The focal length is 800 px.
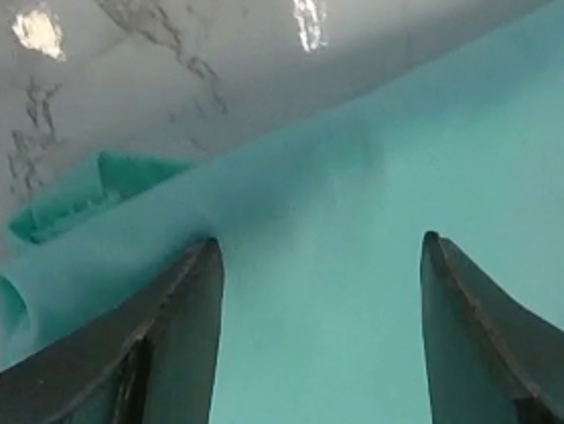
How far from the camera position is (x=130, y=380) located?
89mm

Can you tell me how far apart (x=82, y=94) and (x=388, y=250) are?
0.078 meters

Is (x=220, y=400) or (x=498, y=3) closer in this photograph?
(x=220, y=400)

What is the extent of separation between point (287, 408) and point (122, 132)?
0.074 meters

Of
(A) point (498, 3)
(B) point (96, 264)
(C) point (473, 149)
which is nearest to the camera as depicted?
(B) point (96, 264)

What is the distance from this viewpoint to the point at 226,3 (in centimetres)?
17.1

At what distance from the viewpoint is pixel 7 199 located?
0.159 m

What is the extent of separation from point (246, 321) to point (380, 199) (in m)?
0.041

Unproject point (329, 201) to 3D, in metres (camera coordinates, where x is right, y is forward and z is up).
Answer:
(0.010, 0.173, 0.002)

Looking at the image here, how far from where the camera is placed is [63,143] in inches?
6.35

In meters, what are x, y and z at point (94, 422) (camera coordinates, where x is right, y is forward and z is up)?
(-0.017, 0.076, -0.019)

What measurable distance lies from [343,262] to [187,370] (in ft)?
0.236

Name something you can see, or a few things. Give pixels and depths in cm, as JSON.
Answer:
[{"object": "cloth", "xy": [538, 197], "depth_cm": 22.2}]

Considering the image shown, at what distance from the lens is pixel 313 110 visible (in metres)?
0.193

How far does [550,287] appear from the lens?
0.241 meters

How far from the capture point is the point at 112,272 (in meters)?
0.150

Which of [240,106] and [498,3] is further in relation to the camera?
[498,3]

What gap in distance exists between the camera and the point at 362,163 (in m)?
0.176
